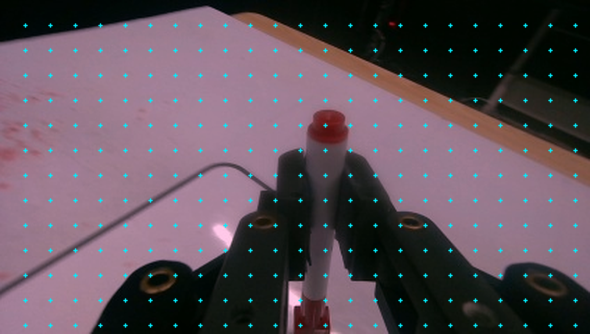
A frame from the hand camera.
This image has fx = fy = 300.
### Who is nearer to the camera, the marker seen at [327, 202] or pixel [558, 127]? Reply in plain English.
Closer: the marker seen at [327, 202]

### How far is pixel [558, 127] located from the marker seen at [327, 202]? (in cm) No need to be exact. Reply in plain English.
Straight line: 164 centimetres.

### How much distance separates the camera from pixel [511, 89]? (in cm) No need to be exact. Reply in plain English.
Approximately 132 centimetres.

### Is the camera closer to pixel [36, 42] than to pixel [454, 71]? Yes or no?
yes

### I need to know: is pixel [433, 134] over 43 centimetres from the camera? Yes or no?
no

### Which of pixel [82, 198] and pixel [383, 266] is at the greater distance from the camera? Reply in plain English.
Pixel [82, 198], I'd say.

